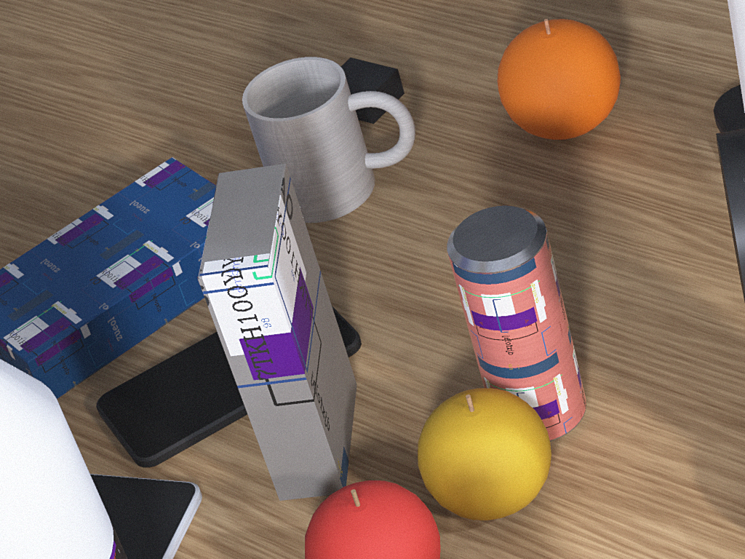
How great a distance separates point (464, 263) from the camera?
1133mm

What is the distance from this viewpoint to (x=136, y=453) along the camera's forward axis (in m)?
1.268

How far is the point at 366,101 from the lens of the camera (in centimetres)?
137.5

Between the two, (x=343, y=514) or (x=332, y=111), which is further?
(x=332, y=111)

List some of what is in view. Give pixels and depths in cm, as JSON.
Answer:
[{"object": "mug", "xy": [321, 134], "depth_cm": 136.7}, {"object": "box", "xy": [279, 331], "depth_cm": 113.8}]

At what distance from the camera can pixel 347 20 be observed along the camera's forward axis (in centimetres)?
158.2

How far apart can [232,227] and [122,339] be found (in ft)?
0.747

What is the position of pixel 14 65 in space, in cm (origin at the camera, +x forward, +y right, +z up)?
(164.1, -26.8, 16.1)

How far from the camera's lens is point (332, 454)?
3.925ft

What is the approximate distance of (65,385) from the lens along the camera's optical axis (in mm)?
1333

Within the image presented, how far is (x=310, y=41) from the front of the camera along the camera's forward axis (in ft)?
5.159

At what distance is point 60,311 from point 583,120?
0.347 meters

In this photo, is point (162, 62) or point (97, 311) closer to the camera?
point (97, 311)

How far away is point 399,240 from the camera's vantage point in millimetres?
1375

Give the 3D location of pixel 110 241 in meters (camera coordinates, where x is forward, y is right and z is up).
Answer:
(1.381, -0.165, 0.024)

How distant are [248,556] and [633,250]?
30.6 centimetres

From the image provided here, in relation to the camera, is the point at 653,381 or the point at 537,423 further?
the point at 653,381

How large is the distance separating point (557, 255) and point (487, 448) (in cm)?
22.8
